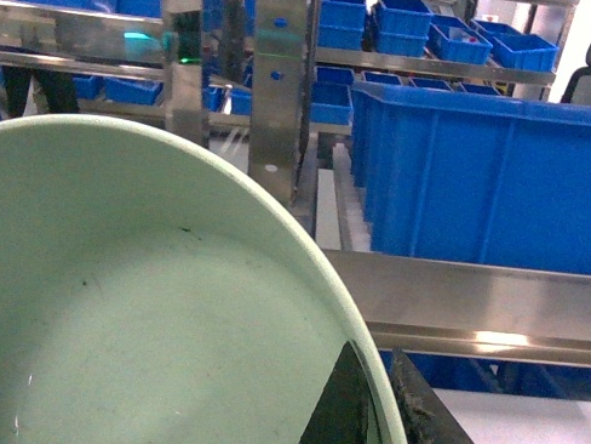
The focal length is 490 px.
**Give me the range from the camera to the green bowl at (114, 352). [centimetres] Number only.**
12.0

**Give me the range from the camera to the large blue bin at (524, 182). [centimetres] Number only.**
42.3

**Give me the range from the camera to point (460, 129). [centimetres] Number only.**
41.3

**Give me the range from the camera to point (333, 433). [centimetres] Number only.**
7.1

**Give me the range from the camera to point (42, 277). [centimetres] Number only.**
12.1

